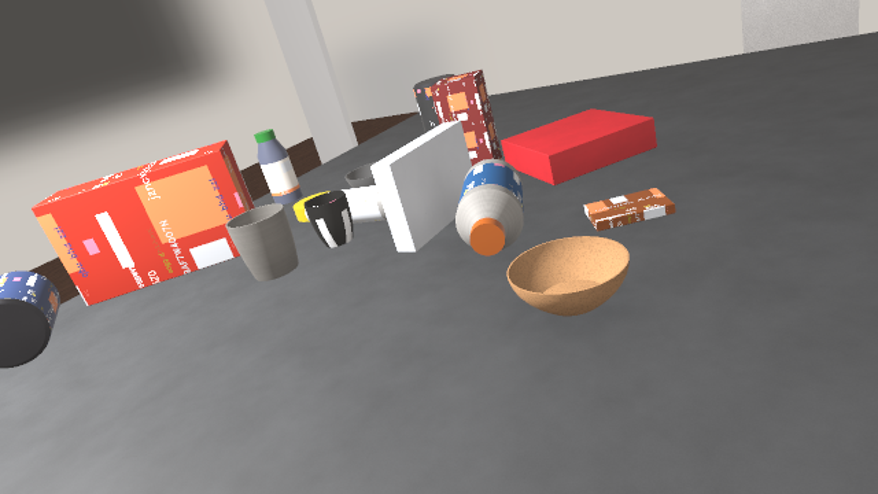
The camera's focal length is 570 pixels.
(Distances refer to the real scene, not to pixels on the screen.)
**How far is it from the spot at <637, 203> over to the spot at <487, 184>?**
approx. 13.8 centimetres

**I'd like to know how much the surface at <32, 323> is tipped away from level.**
approx. 90 deg

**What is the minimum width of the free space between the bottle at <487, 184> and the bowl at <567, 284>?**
approx. 3.9 centimetres

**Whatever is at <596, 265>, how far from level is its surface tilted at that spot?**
approx. 49 deg

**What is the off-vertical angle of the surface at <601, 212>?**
approx. 90 deg

